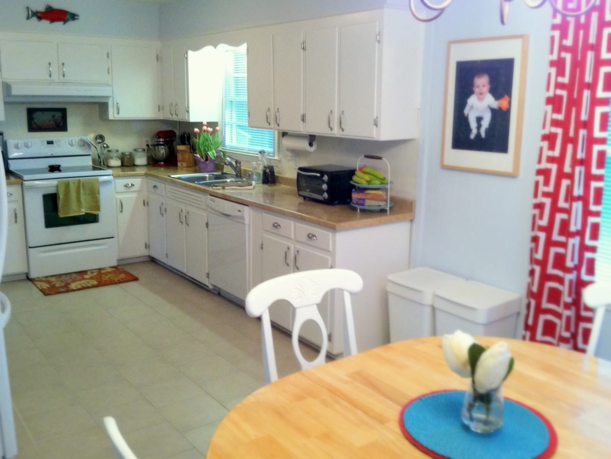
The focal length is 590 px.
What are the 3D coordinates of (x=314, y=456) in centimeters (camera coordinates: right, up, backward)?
(2, -54, -139)

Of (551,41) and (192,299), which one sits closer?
(551,41)

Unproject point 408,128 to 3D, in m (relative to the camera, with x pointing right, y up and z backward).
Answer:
(0.63, 0.62, -3.61)

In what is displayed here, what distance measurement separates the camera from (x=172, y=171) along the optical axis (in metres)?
5.63

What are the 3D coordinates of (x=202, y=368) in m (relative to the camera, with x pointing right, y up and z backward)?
(-0.63, -0.85, -3.58)

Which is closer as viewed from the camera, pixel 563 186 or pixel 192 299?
pixel 563 186

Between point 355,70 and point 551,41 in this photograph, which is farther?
point 355,70

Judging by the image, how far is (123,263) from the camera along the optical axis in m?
5.76

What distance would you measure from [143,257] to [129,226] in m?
0.39

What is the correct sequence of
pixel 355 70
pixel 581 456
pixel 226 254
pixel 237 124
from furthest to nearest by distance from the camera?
1. pixel 237 124
2. pixel 226 254
3. pixel 355 70
4. pixel 581 456

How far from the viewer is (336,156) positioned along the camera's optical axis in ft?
14.0

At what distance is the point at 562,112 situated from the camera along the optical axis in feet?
9.16

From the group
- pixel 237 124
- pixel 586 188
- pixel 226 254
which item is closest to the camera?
pixel 586 188

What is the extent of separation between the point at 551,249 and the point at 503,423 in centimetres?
160

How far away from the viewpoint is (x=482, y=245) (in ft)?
11.0

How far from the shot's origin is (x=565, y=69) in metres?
2.76

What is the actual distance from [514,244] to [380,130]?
1.01 metres

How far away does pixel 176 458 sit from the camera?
2654 millimetres

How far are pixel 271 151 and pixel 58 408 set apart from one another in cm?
270

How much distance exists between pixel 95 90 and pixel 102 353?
8.89ft

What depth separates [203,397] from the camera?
323cm

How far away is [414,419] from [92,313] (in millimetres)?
3499

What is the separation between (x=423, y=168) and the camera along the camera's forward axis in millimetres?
3652
